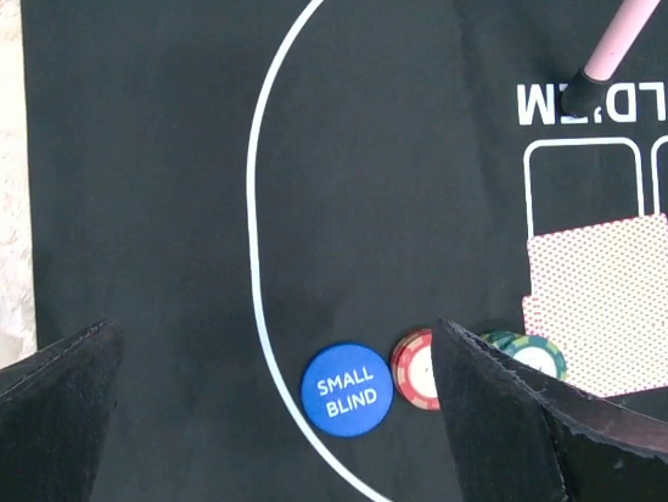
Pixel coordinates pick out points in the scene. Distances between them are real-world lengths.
* **the spot at 529,42 / the spot at 557,5 distance:** 1.1 inches
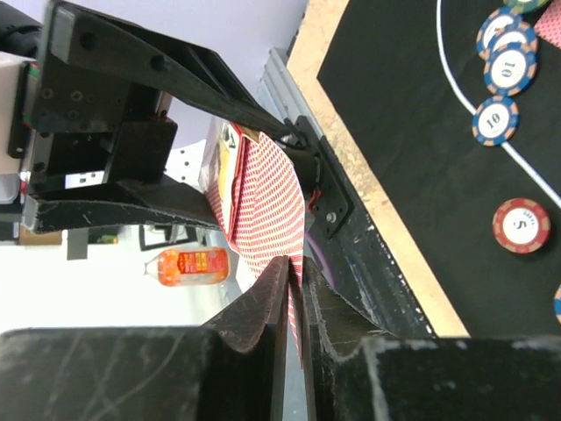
* **the spot at 54,226 / the spot at 411,300 distance:** 12.6 inches
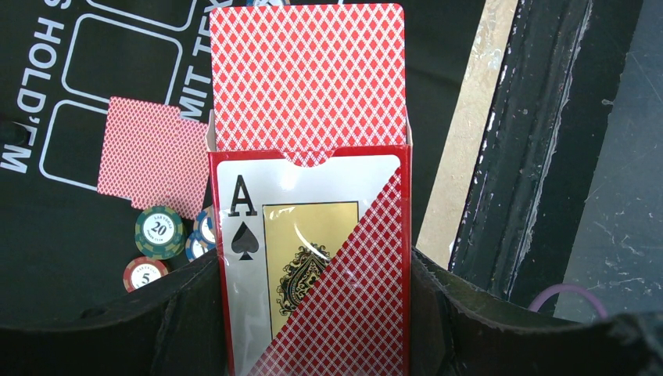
* **the spot at 164,158 / the spot at 223,299 distance:** 10.2 inches
